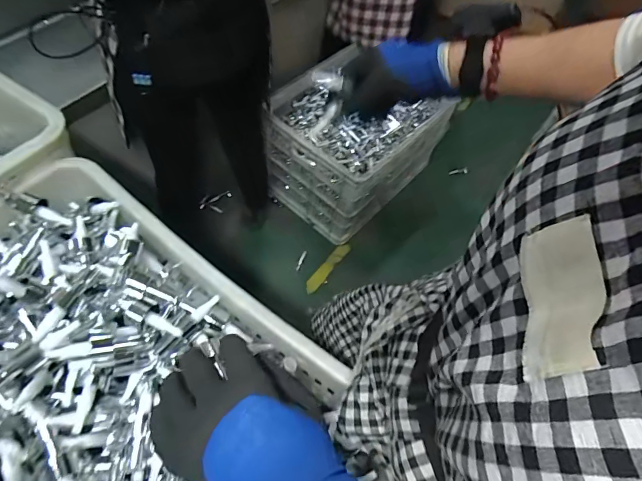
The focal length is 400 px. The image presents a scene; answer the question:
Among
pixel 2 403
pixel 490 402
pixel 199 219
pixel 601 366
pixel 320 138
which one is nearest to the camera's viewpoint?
pixel 601 366

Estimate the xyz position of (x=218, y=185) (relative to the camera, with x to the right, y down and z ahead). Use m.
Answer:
(-0.404, -0.215, 1.576)

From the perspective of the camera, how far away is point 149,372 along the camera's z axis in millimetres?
403

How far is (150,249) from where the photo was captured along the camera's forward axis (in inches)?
18.72

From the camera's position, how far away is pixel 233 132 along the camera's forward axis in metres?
1.352

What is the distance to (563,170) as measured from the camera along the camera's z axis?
0.182 metres

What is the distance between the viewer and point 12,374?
1.152 feet

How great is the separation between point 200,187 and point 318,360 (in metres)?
1.276

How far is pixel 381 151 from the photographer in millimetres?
1443

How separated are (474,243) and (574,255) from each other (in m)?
0.079

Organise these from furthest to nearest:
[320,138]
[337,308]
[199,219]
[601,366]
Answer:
1. [199,219]
2. [320,138]
3. [337,308]
4. [601,366]

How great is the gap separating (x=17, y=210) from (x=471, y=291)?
0.471 m

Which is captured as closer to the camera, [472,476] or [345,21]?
[472,476]

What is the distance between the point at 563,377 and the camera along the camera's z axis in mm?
144

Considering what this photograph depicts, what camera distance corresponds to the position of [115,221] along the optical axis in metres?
0.488

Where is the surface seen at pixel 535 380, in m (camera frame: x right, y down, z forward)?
(0.080, 0.053, 0.153)

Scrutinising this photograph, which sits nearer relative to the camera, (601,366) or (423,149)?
(601,366)

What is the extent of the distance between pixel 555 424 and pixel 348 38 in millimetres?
1777

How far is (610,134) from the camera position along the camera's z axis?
17.5 cm

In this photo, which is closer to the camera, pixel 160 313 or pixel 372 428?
pixel 372 428

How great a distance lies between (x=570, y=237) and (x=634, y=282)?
3.0 cm

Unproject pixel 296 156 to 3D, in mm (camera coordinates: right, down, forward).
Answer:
(-91, -304, 1454)

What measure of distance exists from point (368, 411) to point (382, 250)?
1.344m
